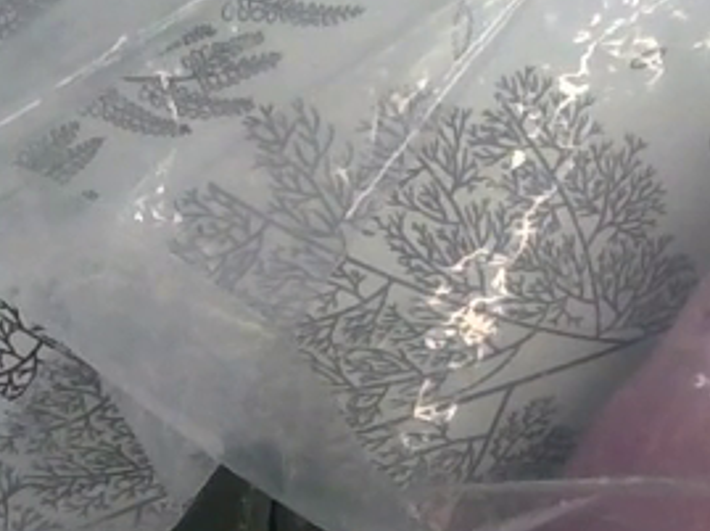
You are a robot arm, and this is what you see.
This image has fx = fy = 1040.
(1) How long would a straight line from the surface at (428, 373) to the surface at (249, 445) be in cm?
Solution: 3.0
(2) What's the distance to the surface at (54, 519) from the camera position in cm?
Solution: 16.1
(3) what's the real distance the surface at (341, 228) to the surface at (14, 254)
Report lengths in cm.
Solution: 4.6
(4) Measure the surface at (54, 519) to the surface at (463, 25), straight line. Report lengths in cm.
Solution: 9.8
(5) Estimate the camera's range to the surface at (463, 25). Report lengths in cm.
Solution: 14.0
